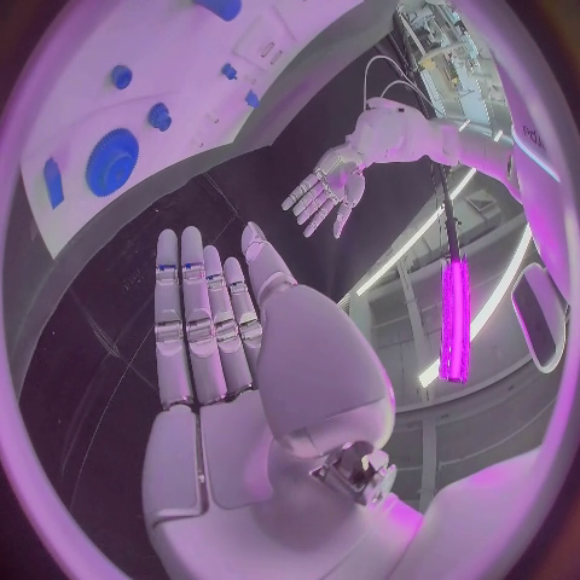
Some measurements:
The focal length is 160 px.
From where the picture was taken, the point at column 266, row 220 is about 101.1 centimetres away.
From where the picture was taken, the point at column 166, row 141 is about 15.1 centimetres away.
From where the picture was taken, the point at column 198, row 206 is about 78.9 centimetres away.
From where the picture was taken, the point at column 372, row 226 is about 112.4 centimetres away.
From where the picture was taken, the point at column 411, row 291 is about 212.8 centimetres away.
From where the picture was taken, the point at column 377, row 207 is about 105.5 centimetres away.
